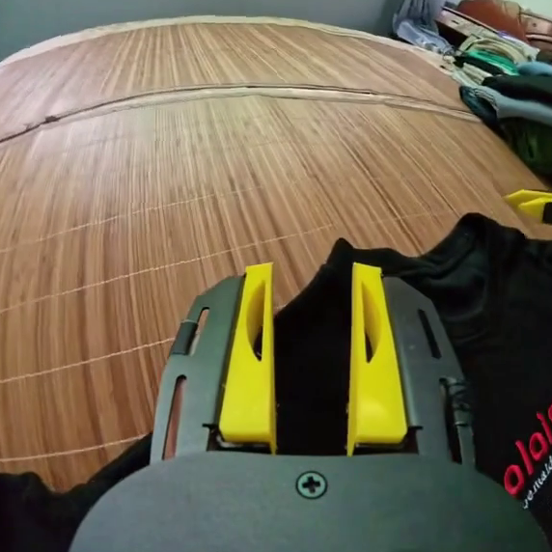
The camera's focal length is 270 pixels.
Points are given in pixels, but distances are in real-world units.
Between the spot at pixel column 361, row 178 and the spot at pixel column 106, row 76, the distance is 635 millimeters.
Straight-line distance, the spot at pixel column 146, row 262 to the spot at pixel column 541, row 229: 735 millimeters.
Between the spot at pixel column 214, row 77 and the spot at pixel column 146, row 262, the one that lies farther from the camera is the spot at pixel column 214, row 77.
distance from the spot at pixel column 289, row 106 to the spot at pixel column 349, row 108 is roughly 137 millimeters
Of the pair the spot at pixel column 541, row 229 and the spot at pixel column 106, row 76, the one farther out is the spot at pixel column 106, row 76.
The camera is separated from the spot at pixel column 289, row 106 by 449 millimeters.
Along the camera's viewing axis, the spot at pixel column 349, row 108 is 489 millimeters out.
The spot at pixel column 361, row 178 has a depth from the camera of 368 millimeters.
